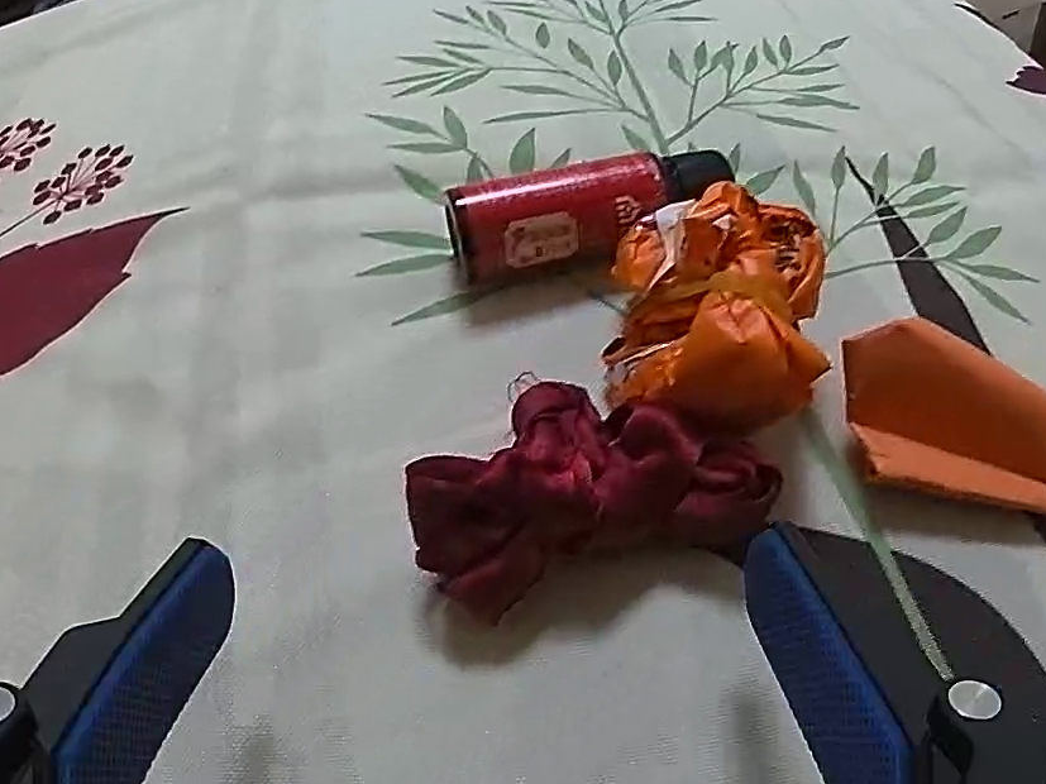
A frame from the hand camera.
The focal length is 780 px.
Given the location of the crumpled dark-red cloth seen at <578, 483>, what camera-frame translation (left/right, up/down, forward/back) would bring the orange plastic wad seen at <717, 312> to it? [cm] Left by 2.6 centimeters, down by 2.9 centimeters, back by 0.8 centimeters
Please say whether the orange plastic wad is too wide for gripper fingers that open to 5 centimeters. No
